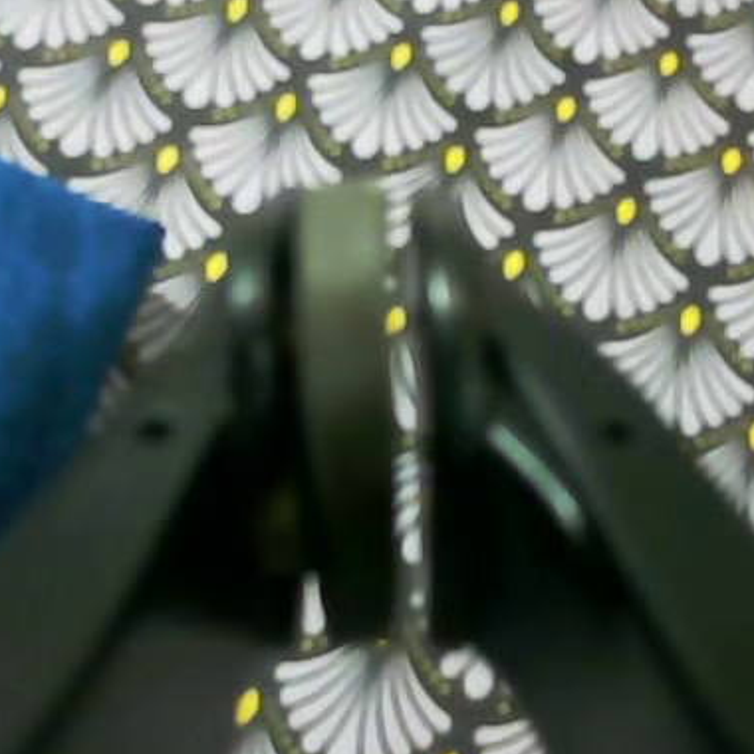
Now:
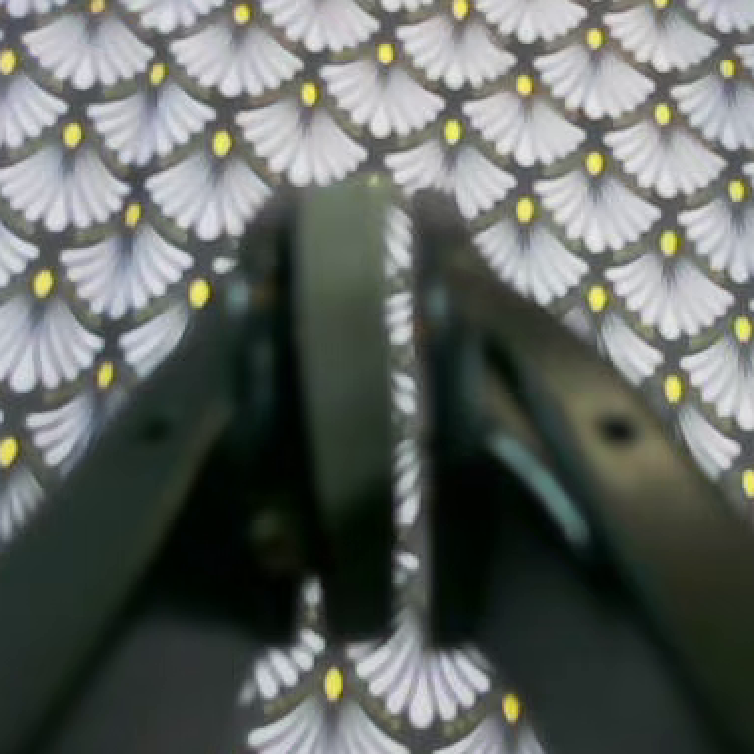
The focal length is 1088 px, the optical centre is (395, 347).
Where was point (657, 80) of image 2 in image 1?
out of view
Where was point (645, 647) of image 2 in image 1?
on the gripper
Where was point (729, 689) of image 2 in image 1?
on the gripper
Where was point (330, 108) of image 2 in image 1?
out of view
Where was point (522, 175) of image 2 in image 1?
out of view
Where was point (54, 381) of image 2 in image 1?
out of view
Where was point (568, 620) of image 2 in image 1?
on the gripper
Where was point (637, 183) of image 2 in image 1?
out of view
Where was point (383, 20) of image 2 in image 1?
out of view
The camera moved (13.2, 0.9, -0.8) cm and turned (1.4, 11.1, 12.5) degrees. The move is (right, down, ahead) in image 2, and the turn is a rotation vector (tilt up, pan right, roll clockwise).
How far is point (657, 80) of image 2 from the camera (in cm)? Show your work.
Same point in image 1: out of view, so can't triangulate
Depth by eye ≈ 29.3 cm
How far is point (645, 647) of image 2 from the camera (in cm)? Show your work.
Same point in image 1: it moves with the camera, so can't triangulate
Depth by eye ≈ 6.7 cm
